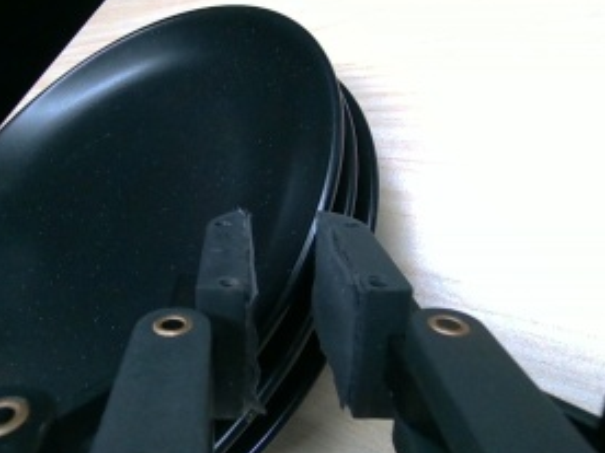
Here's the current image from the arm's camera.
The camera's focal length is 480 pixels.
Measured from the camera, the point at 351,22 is 23.8 cm away.
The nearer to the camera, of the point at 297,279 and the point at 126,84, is the point at 297,279.
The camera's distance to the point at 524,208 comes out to 14.9 cm.
